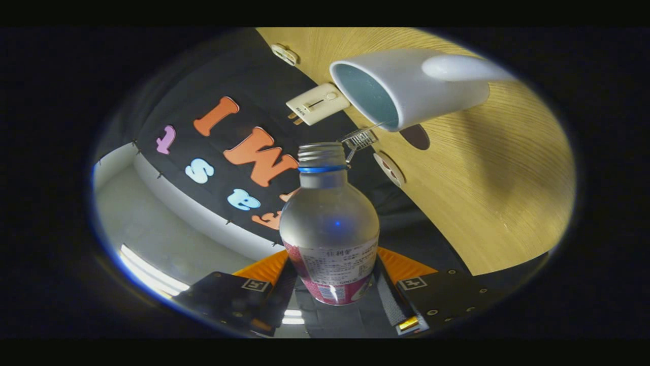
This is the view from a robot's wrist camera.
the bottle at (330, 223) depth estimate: 9 cm
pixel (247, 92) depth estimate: 59 cm
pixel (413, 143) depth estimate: 32 cm
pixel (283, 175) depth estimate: 93 cm
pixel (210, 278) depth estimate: 7 cm
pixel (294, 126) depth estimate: 77 cm
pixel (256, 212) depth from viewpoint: 107 cm
